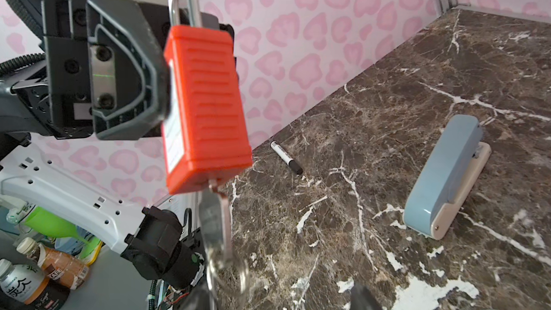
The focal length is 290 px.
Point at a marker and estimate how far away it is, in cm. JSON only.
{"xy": [289, 161], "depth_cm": 60.4}
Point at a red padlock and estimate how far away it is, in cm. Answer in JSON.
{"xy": [203, 127], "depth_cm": 8.6}
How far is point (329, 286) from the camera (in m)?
0.387
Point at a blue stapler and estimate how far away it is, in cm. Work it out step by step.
Pixel: (459, 155)
Edge pixels: (418, 231), (478, 121)
Size in pixels = √((478 − 418)² + (231 − 121)²) = 125 px
True size ≈ 14.6 cm
Distance from the camera = focal length × true size ÷ size in pixels = 290 × 14.6 ÷ 125 = 33.9 cm
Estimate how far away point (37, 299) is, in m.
0.674
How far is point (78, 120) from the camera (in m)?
0.162
